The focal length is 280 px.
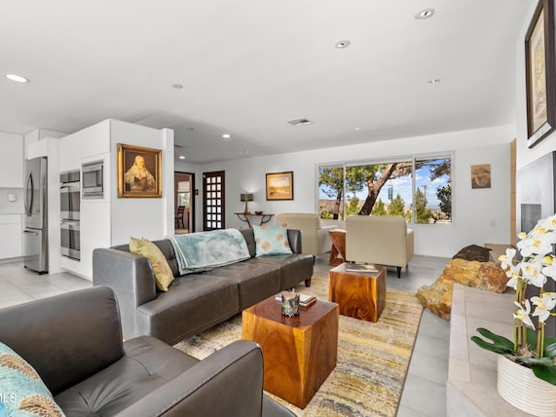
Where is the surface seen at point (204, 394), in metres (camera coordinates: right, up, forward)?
(-0.18, -0.46, 0.69)

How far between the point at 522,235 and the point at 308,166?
6460 mm

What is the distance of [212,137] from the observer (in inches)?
235

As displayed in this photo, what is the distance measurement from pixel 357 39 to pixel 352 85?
3.13ft

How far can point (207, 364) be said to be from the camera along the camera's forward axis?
0.77 meters

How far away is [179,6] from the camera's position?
6.68 feet

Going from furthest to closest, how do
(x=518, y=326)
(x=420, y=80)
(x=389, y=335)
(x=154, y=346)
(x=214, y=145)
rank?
(x=214, y=145), (x=420, y=80), (x=389, y=335), (x=154, y=346), (x=518, y=326)

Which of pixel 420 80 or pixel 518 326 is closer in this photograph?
pixel 518 326

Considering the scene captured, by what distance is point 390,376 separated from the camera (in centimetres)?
179

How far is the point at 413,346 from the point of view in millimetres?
2159

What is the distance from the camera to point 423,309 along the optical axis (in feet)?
9.37

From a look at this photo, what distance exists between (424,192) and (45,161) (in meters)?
7.05

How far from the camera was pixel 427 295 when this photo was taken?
2.81 m

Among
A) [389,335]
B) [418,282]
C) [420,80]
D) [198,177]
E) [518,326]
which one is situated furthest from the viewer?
[198,177]

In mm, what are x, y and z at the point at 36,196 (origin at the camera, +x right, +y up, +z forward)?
(-4076, 206, 4806)

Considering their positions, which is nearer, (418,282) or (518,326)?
(518,326)

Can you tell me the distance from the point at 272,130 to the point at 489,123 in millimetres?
3914

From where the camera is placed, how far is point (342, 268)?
2912mm

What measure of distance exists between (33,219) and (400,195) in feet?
23.1

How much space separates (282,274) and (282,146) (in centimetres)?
437

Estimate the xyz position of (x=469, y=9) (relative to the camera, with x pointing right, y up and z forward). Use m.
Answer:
(1.43, 1.48, 2.01)

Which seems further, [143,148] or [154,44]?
[143,148]

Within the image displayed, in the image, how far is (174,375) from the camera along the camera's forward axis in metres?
1.18
